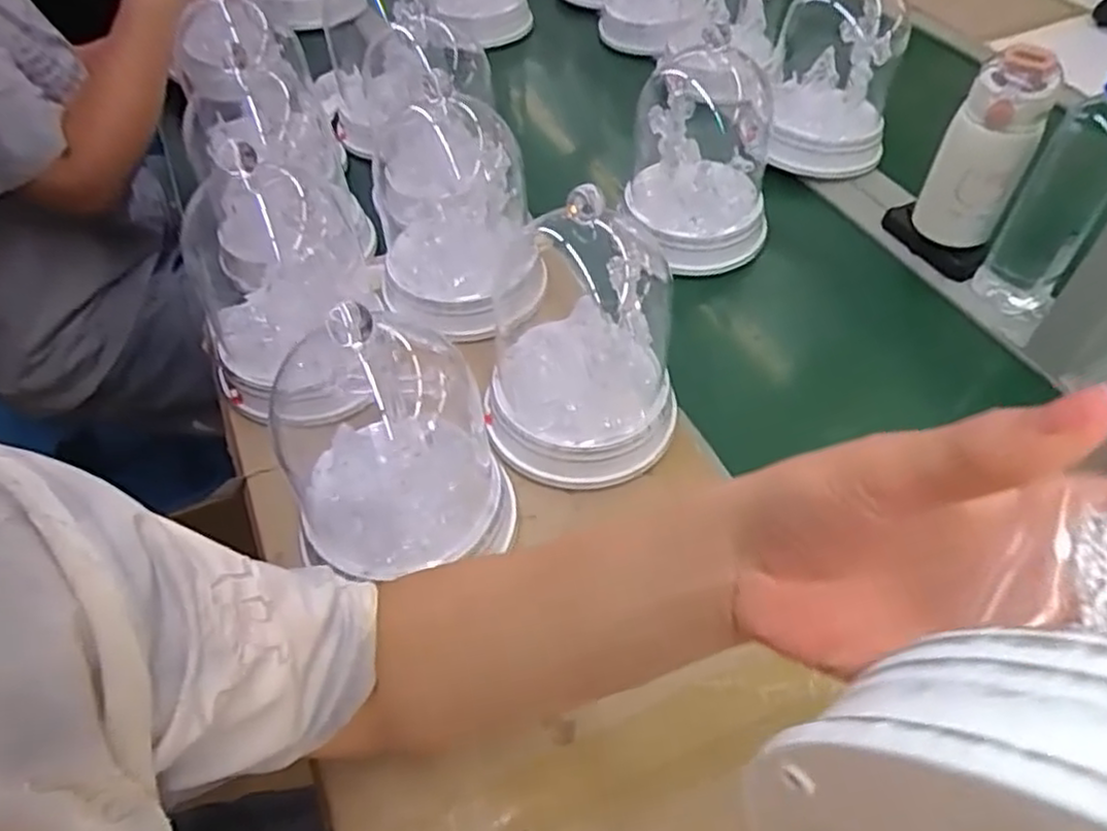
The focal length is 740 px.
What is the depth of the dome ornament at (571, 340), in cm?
52.6
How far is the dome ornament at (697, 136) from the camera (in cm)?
69.9
